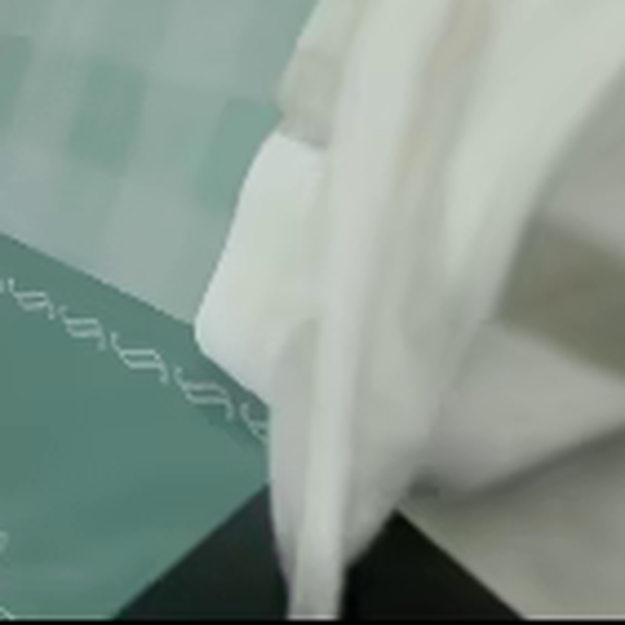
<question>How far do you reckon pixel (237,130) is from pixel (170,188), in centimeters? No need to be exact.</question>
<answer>The straight-line distance between pixel (237,130) and pixel (170,188) is 3 centimeters.</answer>
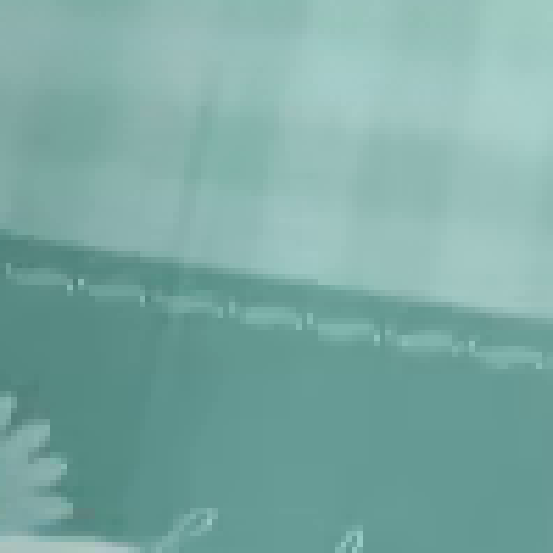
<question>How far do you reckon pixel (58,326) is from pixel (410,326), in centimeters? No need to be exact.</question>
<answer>The straight-line distance between pixel (58,326) and pixel (410,326) is 16 centimeters.</answer>
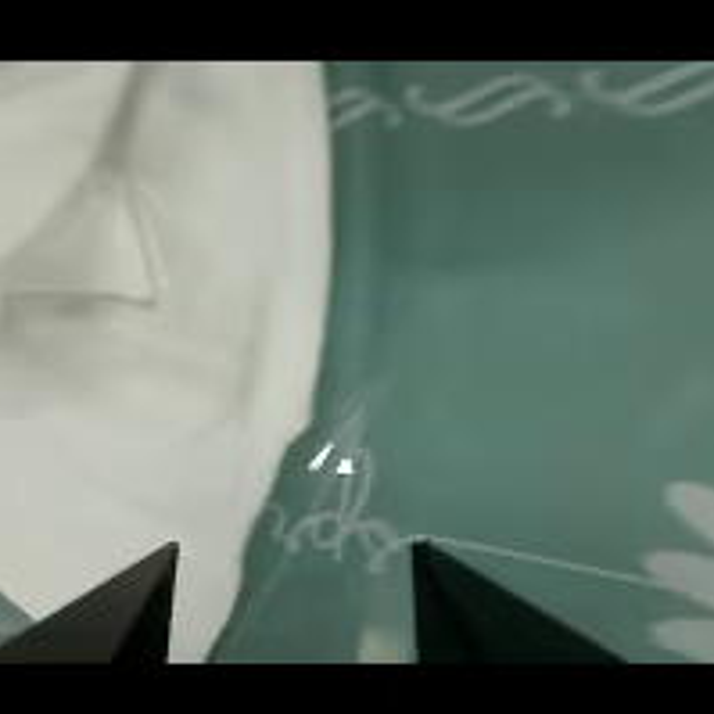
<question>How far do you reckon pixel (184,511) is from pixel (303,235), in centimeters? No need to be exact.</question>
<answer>The straight-line distance between pixel (184,511) and pixel (303,235) is 13 centimeters.</answer>
